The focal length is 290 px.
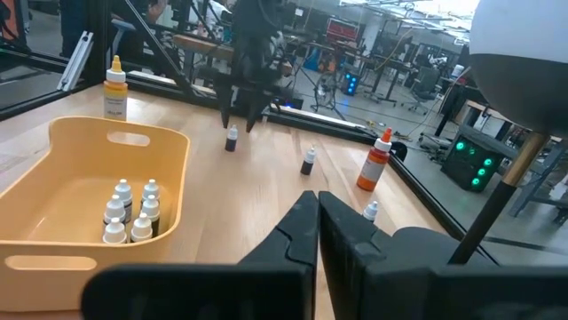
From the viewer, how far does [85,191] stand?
0.324 metres

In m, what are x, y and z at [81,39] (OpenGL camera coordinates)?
(-0.463, 0.274, -0.643)

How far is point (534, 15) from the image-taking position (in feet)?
0.710

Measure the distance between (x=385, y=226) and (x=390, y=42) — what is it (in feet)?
12.578

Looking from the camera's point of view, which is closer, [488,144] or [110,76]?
[110,76]

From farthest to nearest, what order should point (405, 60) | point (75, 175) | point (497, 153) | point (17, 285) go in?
1. point (405, 60)
2. point (497, 153)
3. point (75, 175)
4. point (17, 285)

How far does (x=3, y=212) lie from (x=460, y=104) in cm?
417.1

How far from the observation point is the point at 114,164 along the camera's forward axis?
0.357 m

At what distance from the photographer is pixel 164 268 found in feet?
0.112

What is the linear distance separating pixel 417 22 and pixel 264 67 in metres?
3.926

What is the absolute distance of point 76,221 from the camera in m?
0.282

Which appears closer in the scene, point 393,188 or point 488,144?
point 393,188

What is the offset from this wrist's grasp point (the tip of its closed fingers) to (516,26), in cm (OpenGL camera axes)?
(17.5, 12.5, -11.6)

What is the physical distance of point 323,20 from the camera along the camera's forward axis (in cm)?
351.2

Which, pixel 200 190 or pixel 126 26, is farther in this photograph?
pixel 126 26

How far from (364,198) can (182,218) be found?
306 mm

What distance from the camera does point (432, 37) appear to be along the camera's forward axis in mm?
3665

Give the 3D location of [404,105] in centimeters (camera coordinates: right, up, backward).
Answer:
(165.4, 76.0, -394.9)

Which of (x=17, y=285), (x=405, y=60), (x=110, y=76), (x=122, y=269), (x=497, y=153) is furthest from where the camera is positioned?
(x=405, y=60)

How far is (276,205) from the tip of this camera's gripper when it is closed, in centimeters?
30.7

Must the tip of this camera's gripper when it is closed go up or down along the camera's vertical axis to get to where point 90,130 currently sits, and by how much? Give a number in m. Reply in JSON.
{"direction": "up", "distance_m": 0.054}

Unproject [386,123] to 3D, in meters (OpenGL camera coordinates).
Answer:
(1.255, 0.458, -3.527)

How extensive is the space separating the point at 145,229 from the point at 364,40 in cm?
391.7

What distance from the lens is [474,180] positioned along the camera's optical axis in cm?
261.5

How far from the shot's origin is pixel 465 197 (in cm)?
252.6

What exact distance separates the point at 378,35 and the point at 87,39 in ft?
12.037

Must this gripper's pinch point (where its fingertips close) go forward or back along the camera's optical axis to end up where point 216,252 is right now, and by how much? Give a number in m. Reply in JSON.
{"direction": "forward", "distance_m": 0.194}
